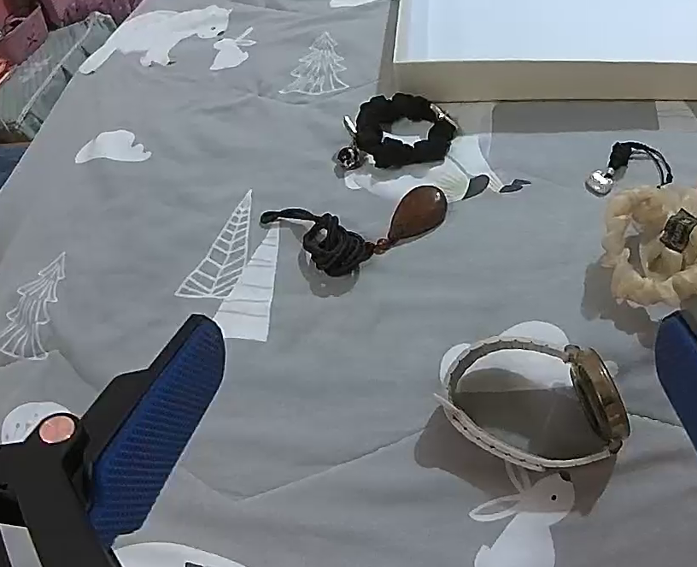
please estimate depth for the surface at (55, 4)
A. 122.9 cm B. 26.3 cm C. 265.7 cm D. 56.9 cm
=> A
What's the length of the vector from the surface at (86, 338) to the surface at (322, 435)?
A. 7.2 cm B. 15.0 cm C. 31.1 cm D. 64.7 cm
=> B
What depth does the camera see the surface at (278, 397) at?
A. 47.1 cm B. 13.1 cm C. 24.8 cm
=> C
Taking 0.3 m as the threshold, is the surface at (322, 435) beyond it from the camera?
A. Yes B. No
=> B
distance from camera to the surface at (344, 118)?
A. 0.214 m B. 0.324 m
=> B
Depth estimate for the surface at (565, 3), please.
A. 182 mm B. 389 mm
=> B
